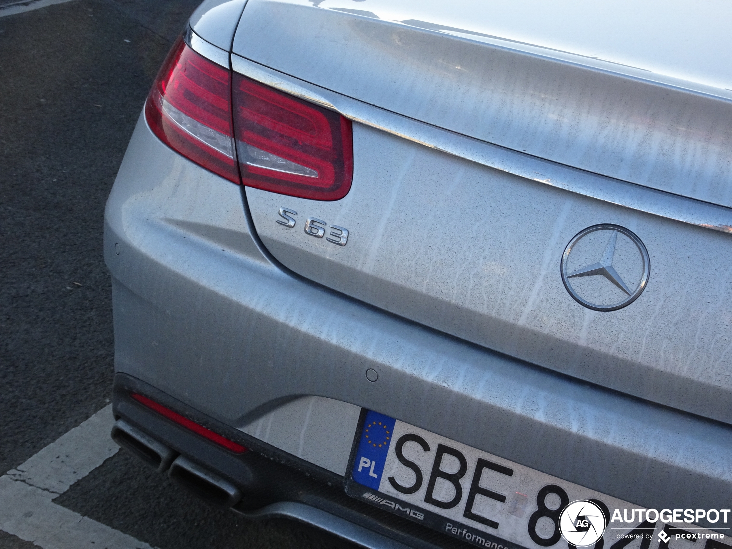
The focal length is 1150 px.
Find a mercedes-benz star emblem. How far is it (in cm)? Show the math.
Position in the image: (605, 267)
Endpoints: (561, 273), (649, 261)
Span in pixels = √((649 − 561)² + (273 − 261)²) = 89 px
Actual span ≈ 9.3 cm
Distance from the camera = focal length × actual span / span in pixels = 1150 × 9.3 / 89 = 120.2 cm
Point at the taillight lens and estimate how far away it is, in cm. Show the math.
Position in the image: (259, 127)
Endpoints: (152, 86), (351, 175)
Span in pixels = √((351 − 152)² + (175 − 86)²) = 218 px
Actual span ≈ 25.3 cm
Distance from the camera = focal length × actual span / span in pixels = 1150 × 25.3 / 218 = 133.5 cm
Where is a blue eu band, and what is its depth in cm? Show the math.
Position in the image: (373, 449)
Endpoints: (364, 485), (381, 413)
Span in pixels = √((381 − 364)² + (485 − 413)²) = 74 px
Actual span ≈ 8.4 cm
Distance from the camera = focal length × actual span / span in pixels = 1150 × 8.4 / 74 = 130.5 cm
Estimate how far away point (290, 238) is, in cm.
131.6
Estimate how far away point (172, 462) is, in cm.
143.8
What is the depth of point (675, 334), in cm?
120.4
